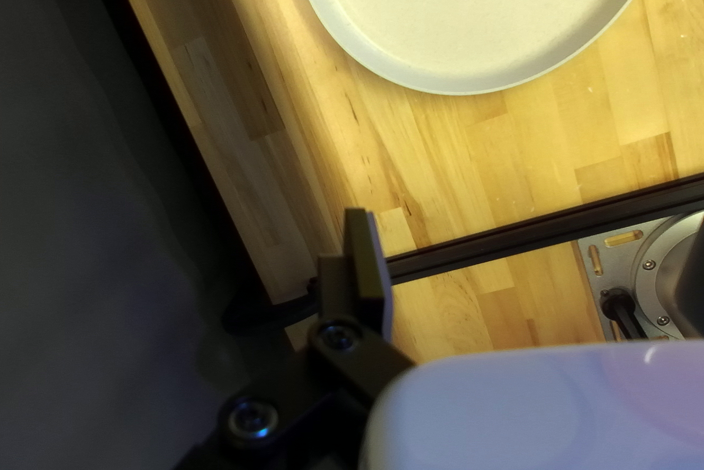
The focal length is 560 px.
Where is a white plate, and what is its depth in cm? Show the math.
Location: (461, 11)
Edges: (317, 14), (618, 14)
Size in pixels = 618 - 317 = 301 px
Physical size ~ 21.3 cm
Distance = focal length * physical size / size in pixels = 560 * 21.3 / 301 = 39.6 cm
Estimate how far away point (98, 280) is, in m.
0.497
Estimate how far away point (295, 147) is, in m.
0.489
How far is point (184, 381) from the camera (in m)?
0.562
